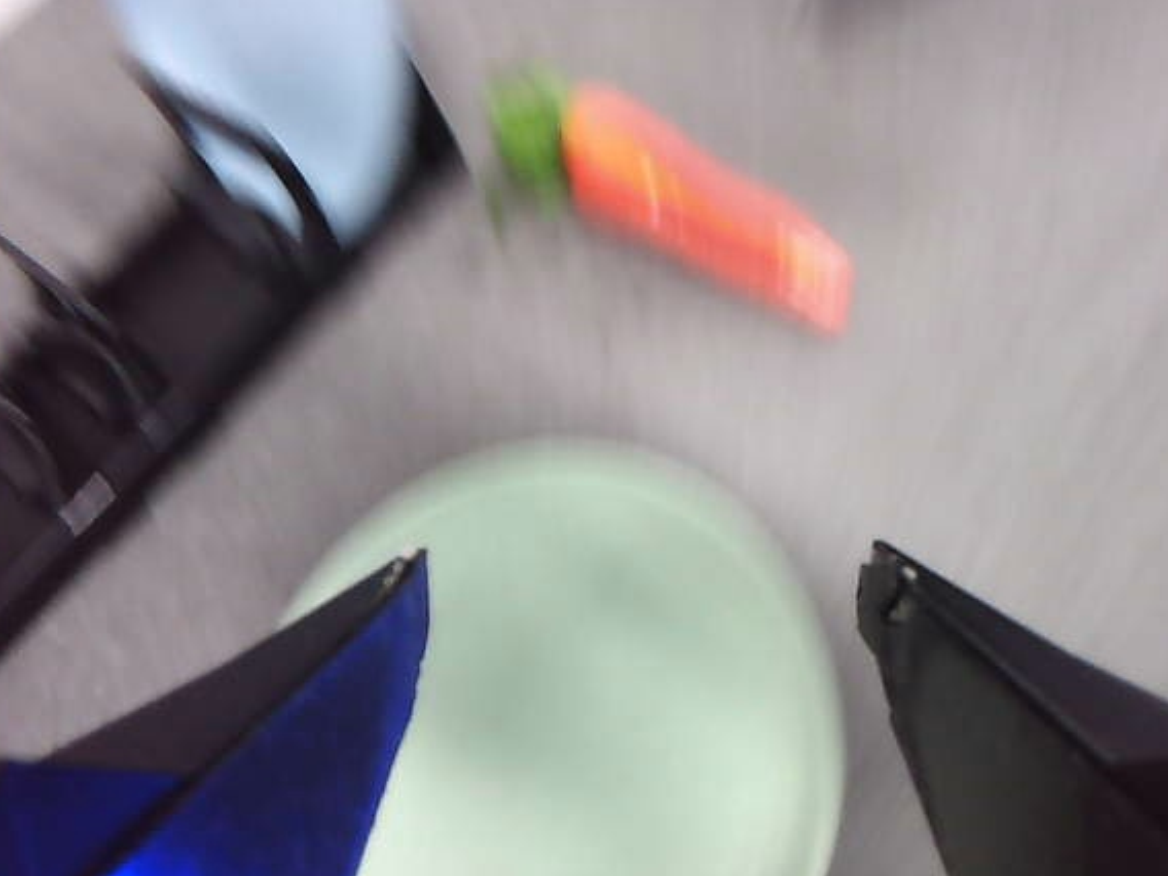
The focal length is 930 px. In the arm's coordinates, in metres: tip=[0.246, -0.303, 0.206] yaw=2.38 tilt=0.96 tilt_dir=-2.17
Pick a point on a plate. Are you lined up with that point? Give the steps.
Plate: pixel (615, 654)
Where the gripper would land if lowered vertically: (792, 811)
Gap right in the image ≈ -0.056 m
Gap up in the image ≈ 0.052 m
Image right, in the arm's axes = (cos(yaw), sin(yaw)) = (cos(2.38), sin(2.38)) = (-0.724, 0.690)
Image up, in the arm's axes = (-sin(yaw), cos(yaw)) = (-0.690, -0.724)
Move = gap right × image right + gap up × image up = -0.056 × (-0.724, 0.690) + 0.052 × (-0.690, -0.724) = (0.005, -0.076) m
Goal = tip + move = (0.246, -0.303) + (0.005, -0.076) = (0.251, -0.379) m
Length of the move = √(0.005² + (-0.076)²) = 0.076 m
Lined up (within 0.02 m)? 0.076 ≥ 0.02, so no
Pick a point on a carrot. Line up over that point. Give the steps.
Carrot: pixel (706, 223)
Where the gripper would land if lowered vertically: (792, 811)
Gap right in the image ≈ -0.012 m
Gap up in the image ≈ 0.224 m
Image right, in the arm's axes = (cos(yaw), sin(yaw)) = (cos(2.38), sin(2.38)) = (-0.724, 0.690)
Image up, in the arm's axes = (-sin(yaw), cos(yaw)) = (-0.690, -0.724)
Move = gap right × image right + gap up × image up = -0.012 × (-0.724, 0.690) + 0.224 × (-0.690, -0.724) = (-0.146, -0.170) m
Goal = tip + move = (0.246, -0.303) + (-0.146, -0.170) = (0.100, -0.473) m
Length of the move = √((-0.146)² + (-0.170)²) = 0.224 m
Lined up already (within 0.02 m)? 0.224 ≥ 0.02, so no
